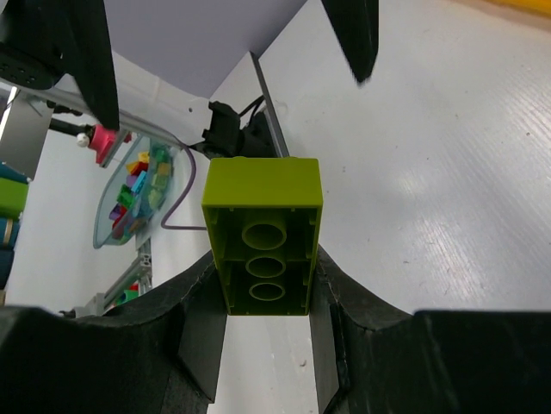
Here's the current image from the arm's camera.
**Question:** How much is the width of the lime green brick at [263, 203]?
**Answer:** 3 cm

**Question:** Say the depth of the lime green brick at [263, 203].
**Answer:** 9 cm

